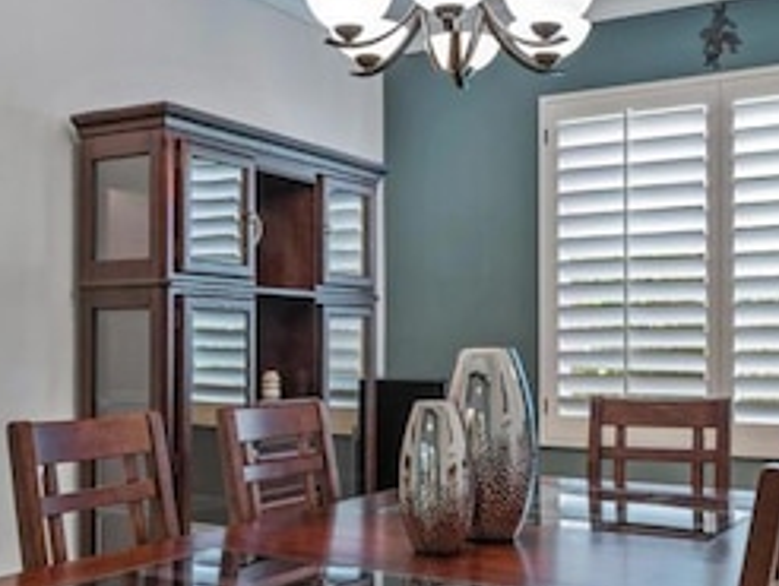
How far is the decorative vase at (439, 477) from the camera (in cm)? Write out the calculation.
Endpoints: (435, 398), (435, 556)
True size: about 29.6 cm
Size in pixels = 556 - 398 = 158 px
Focal length: about 1100 px
Depth = focal length * true size / size in pixels = 1100 * 29.6 / 158 = 206.1 cm
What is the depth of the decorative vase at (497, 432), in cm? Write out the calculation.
Endpoints: (480, 347), (512, 542)
True size: about 39.7 cm
Size in pixels = sqrt((512 - 480)^2 + (542 - 347)^2) = 198 px
Depth = focal length * true size / size in pixels = 1100 * 39.7 / 198 = 220.6 cm
